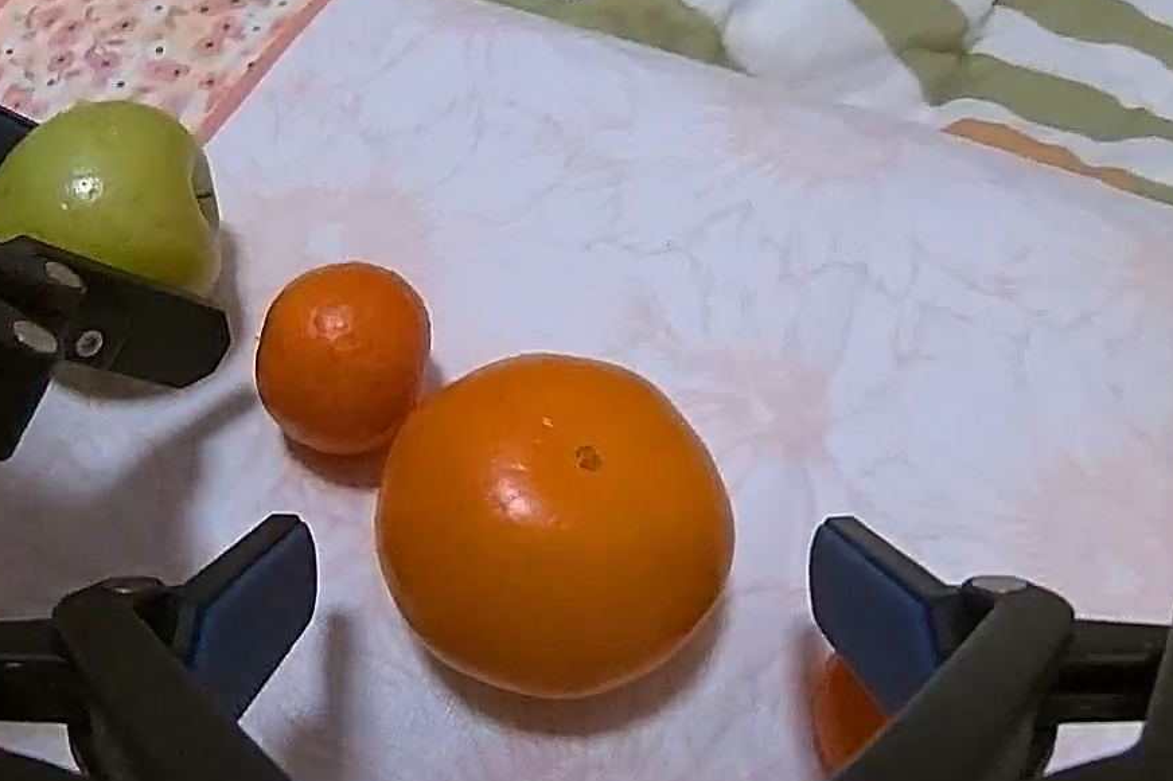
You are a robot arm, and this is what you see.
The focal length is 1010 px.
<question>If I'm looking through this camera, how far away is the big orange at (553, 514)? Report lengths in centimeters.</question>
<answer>Looks like 15 cm.</answer>
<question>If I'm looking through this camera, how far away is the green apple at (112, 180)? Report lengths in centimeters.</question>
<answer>Looks like 18 cm.</answer>
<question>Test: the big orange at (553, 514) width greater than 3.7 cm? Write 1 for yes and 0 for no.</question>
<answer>1</answer>
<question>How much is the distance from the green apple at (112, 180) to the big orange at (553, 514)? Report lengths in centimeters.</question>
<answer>~11 cm</answer>
